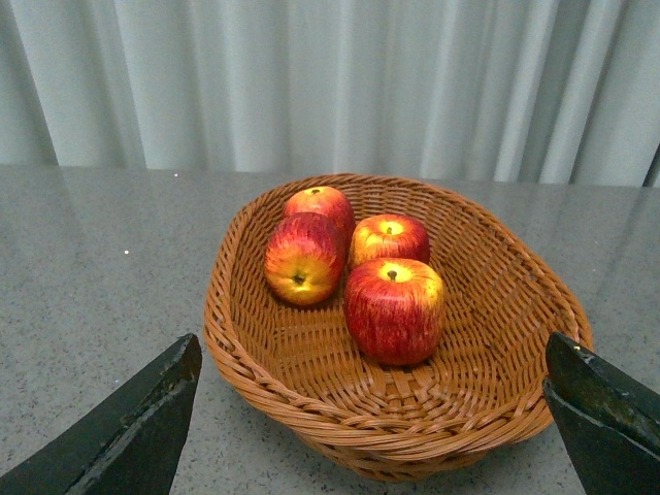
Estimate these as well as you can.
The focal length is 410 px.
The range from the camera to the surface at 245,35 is 58 centimetres.
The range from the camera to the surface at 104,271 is 41 centimetres.
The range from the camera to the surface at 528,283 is 30 centimetres.
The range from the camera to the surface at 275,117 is 66 centimetres.
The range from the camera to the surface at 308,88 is 64 centimetres.
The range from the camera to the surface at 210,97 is 66 centimetres.
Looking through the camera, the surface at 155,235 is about 48 centimetres away.
